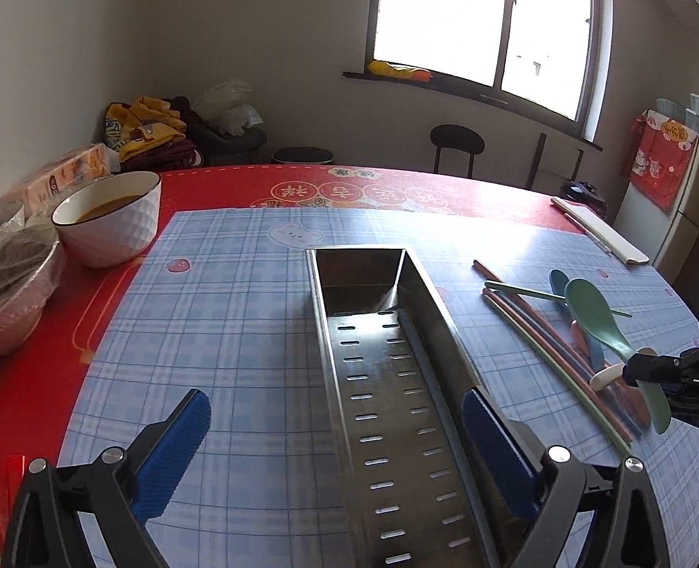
blue checked mat visible: Yes.
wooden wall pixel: Not found.
depth at the point at x=318, y=487: 0.15 m.
viewer distance to the steel utensil tray near x=388, y=369: 0.22 m.
camera-to-point at x=393, y=398 distance: 0.20 m.
pixel of the white bowl: x=108, y=222
